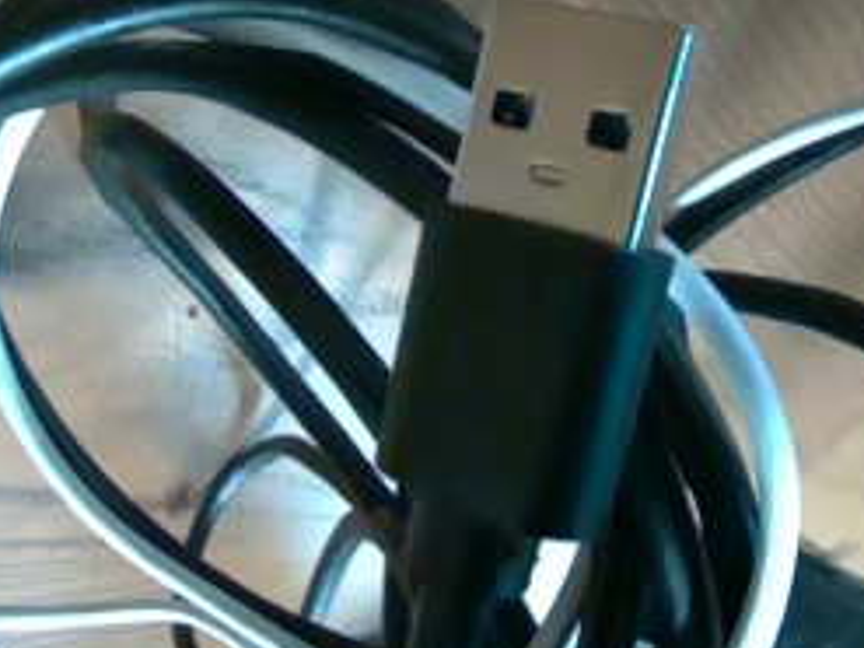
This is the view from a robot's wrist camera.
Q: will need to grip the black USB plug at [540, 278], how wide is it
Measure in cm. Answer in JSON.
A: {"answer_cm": 2.0}
